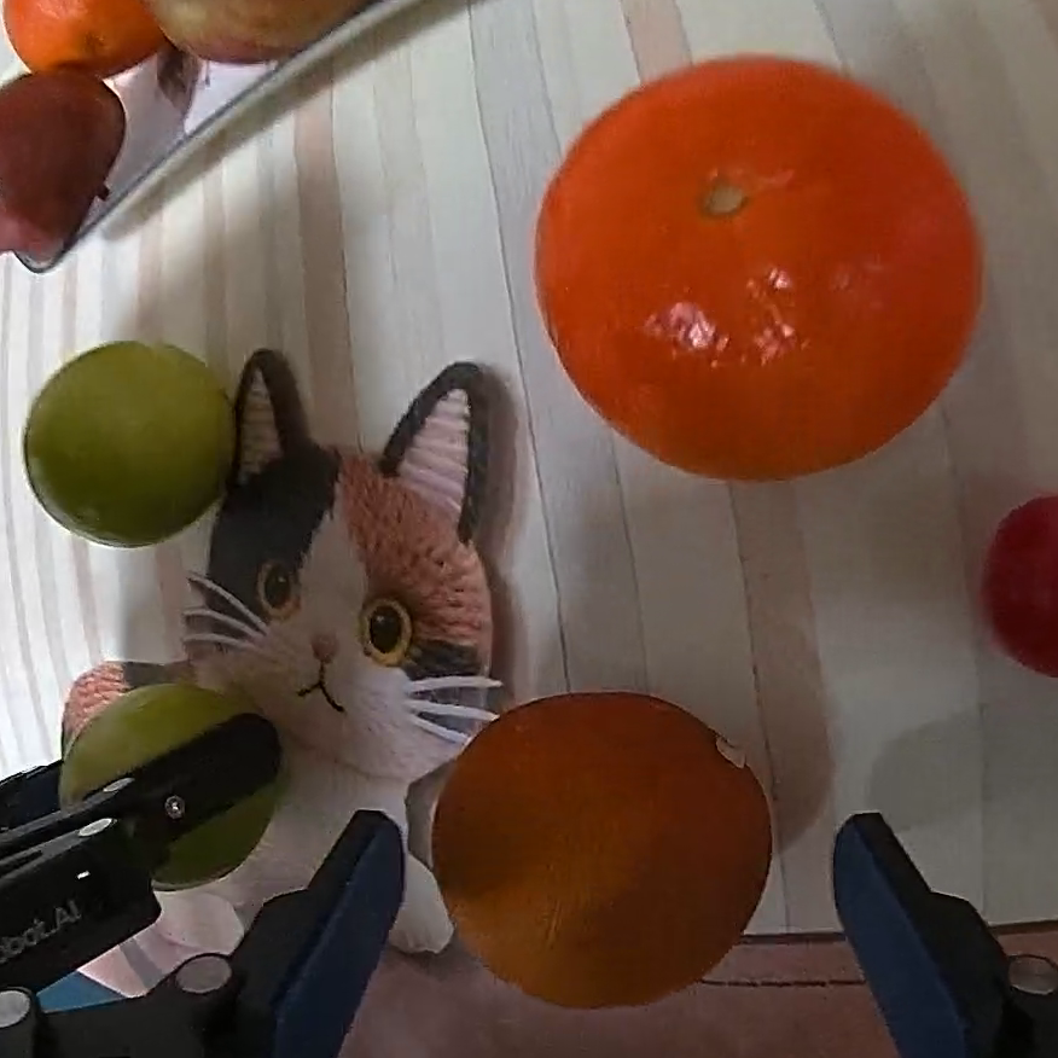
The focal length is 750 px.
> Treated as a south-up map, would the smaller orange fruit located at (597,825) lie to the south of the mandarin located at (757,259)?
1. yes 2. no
2. no
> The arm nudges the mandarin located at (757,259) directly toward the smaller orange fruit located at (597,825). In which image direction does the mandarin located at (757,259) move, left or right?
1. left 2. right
1. left
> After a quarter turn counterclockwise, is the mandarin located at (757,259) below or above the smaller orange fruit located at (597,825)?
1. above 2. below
1. above
